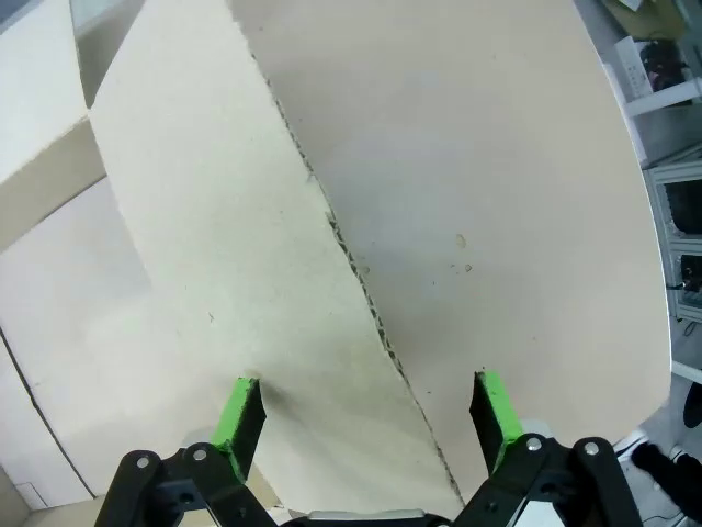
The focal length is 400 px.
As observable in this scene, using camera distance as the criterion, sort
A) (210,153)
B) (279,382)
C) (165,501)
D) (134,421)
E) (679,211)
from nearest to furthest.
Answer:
1. (165,501)
2. (210,153)
3. (279,382)
4. (134,421)
5. (679,211)

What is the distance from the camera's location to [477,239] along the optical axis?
0.30 m

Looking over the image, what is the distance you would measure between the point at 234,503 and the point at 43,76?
255 mm

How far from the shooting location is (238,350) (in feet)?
0.51

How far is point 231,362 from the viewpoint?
0.540 feet

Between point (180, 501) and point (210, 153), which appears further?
point (210, 153)

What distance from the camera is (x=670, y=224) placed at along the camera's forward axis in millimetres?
1109

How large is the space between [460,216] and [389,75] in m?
0.12

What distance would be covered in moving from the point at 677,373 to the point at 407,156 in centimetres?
174.5

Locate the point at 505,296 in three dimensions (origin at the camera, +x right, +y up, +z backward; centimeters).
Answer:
(12.6, -2.2, -30.9)

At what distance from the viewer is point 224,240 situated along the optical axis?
0.13 meters

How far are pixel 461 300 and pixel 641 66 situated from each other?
149.2cm

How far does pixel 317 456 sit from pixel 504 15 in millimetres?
366

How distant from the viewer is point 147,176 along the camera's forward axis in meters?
0.15

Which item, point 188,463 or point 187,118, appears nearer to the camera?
point 188,463

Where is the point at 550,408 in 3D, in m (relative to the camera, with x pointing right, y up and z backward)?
(0.186, -0.130, -0.326)

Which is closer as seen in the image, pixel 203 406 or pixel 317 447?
pixel 317 447

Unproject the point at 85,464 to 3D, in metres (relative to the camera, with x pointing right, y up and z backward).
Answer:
(-0.251, -0.183, -0.283)

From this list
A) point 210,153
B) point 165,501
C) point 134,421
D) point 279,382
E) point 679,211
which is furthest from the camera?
point 679,211

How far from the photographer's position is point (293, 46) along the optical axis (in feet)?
0.89

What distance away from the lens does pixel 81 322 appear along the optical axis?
27.2 centimetres

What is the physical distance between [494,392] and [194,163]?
127 mm

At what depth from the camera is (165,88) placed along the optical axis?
12.1 cm
